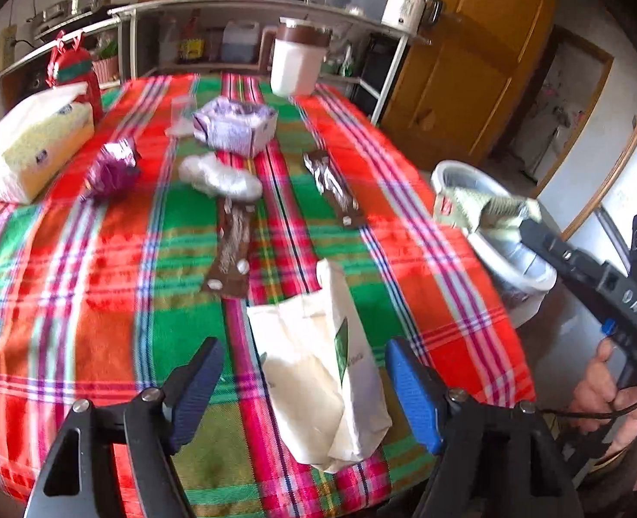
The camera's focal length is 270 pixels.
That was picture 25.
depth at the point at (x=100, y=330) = 11 cm
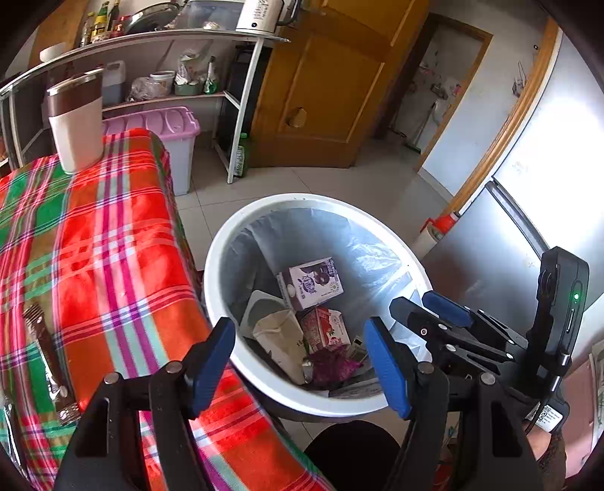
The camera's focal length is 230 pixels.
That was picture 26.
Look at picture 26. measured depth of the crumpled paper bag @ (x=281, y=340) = 25 cm
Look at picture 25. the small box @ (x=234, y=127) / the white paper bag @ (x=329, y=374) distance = 21 cm
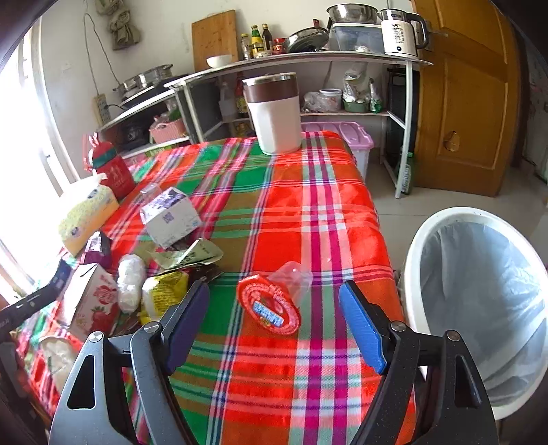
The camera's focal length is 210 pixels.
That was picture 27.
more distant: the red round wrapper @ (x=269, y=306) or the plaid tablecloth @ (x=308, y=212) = the plaid tablecloth
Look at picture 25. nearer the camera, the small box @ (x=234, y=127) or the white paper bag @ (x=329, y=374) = the white paper bag
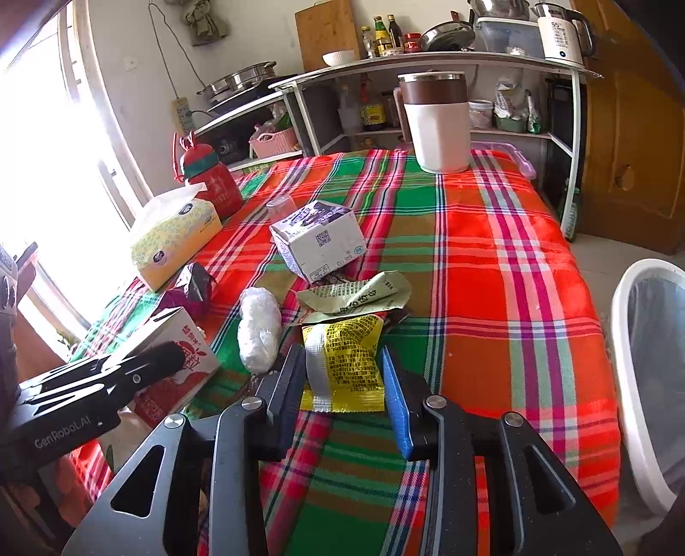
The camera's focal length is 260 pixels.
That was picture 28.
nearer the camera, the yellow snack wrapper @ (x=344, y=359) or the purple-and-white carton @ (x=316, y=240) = the yellow snack wrapper
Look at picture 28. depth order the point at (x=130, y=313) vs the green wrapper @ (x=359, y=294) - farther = the point at (x=130, y=313)
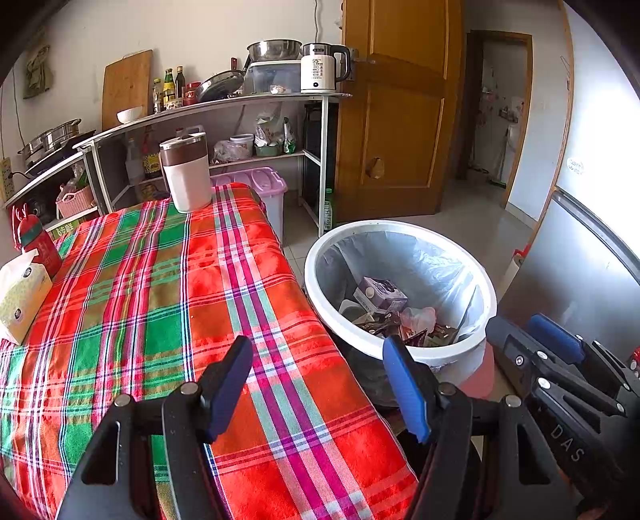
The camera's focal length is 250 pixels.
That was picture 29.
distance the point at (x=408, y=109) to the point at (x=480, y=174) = 214 cm
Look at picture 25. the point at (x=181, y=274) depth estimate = 15 cm
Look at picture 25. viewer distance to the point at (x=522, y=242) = 14 cm
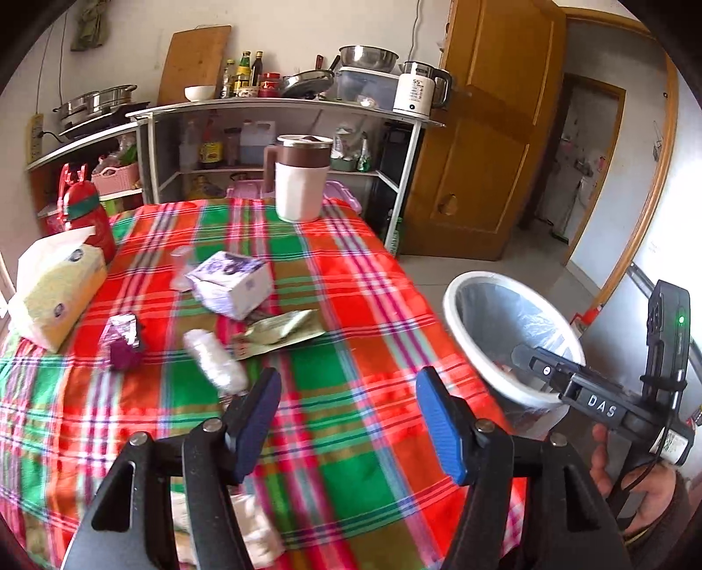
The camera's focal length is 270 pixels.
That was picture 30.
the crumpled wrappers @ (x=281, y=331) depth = 22 cm
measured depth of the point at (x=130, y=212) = 36 cm
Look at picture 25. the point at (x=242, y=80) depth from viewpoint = 39 cm
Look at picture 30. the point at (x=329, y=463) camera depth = 16 cm
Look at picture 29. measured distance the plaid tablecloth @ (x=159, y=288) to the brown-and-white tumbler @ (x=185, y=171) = 22 cm
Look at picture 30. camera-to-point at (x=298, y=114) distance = 109 cm
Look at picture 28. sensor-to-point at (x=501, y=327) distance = 14 cm
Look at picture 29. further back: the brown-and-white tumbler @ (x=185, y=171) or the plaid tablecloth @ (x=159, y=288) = the brown-and-white tumbler
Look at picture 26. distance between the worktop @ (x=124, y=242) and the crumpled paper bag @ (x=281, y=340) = 20 cm
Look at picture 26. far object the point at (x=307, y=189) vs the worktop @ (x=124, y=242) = the point at (x=307, y=189)
